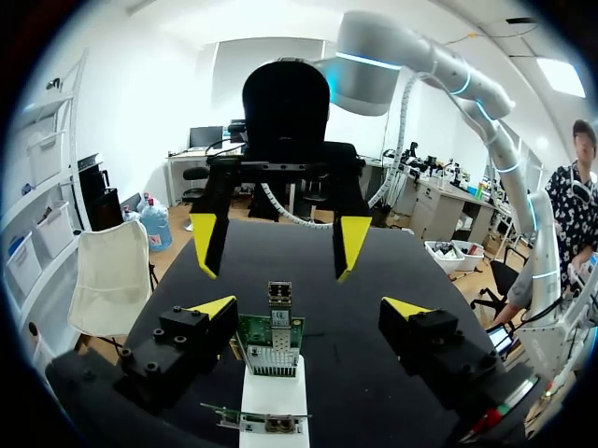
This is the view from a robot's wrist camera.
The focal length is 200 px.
The distance from the camera to the module @ (x=278, y=299) comes out to 0.13 meters.
The green board @ (x=270, y=343) appears at a camera distance of 0.15 meters.
Measured from the camera, the point at (x=379, y=225) is 2.36 meters away.
As the crow flies, the green board @ (x=270, y=343) to the module @ (x=278, y=299) is 0.06 meters.
The distance from the camera to the point at (x=266, y=369) is 0.18 meters.
Seen from the camera, the point at (x=454, y=234) lies at a depth of 1.81 meters.
